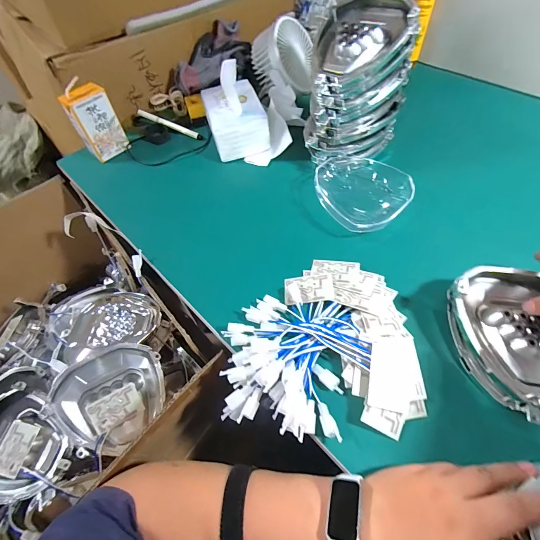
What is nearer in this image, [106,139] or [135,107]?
[106,139]

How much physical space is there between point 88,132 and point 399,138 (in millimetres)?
570

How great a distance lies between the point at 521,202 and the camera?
55.7 centimetres

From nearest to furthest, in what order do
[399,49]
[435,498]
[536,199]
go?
[435,498] → [399,49] → [536,199]

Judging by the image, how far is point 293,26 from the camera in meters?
0.583

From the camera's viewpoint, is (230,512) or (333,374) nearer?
(230,512)

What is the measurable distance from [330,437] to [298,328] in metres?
0.110

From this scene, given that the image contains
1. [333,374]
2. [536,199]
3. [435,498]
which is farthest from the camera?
[536,199]

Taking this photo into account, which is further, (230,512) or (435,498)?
(230,512)

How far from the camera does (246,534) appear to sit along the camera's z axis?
0.254m

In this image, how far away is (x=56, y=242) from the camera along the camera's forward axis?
64.8 centimetres

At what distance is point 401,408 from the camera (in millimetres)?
305

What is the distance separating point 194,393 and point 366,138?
1.471 feet

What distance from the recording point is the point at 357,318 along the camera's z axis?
35.8 centimetres

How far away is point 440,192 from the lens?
2.010 ft

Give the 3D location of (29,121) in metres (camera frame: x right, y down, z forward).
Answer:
(-0.989, -0.609, 1.287)

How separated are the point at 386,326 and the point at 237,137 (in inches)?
15.33

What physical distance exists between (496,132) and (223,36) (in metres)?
0.563

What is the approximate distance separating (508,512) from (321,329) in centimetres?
19.6

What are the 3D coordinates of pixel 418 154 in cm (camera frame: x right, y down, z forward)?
(28.8, -22.5, 61.0)

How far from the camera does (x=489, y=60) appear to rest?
0.676m

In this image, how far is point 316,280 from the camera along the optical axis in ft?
1.302

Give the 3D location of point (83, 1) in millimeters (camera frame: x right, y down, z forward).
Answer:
(-305, -438, 513)
